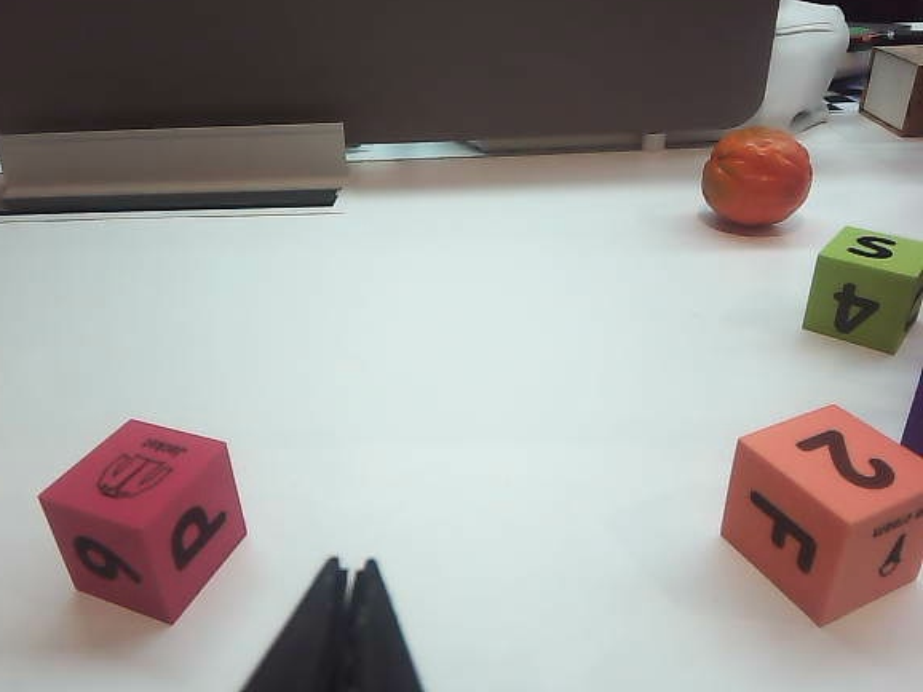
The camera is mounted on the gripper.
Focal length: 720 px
If a hook dragged the green block @ <867, 275> horizontally until it lined up with the picture's centre, would it move right or left?
Answer:
Left.
Using only one horizontal arrow key, which one, right or left, walks a crosshair from the red block @ <144, 515> onto the green block @ <867, 275>?
Answer:
Right.
In a mirror-image copy of this photo, is the red block @ <144, 515> to the right or left of the orange block @ <824, 493>?
Answer:
Right.
Would the NumPy slice img[:, img.shape[1] // 2:] include the orange block @ <824, 493>?
Answer:
Yes.
If the green block @ <867, 275> and the red block @ <144, 515> swapped places, would the green block @ <867, 275> end up farther from the camera than it is now?
Answer:
No.
